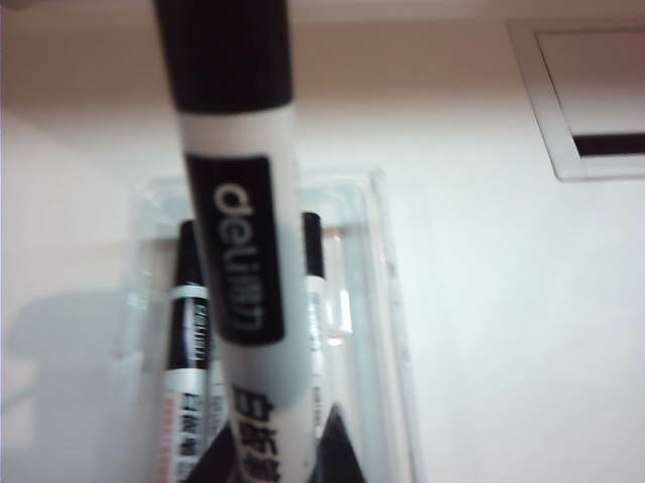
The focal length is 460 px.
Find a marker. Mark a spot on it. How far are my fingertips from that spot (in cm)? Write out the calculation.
Where the fingertips would meet: pixel (286, 425), depth ≈ 9.5 cm
Marker: pixel (225, 47), depth ≈ 4.6 cm
Forward = object depth − fingertip depth = 4.6 − 9.5 = -4.9 cm
Right of the fingertips ≈ -0.1 cm
Down from the fingertips ≈ -5.7 cm
Total distance = √(forward² + right² + down²) = √((-4.9)² + (-0.1)² + (-5.7)²) = 7.5 cm
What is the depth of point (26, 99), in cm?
24.6
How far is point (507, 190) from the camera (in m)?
0.221
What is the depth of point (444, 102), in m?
0.247
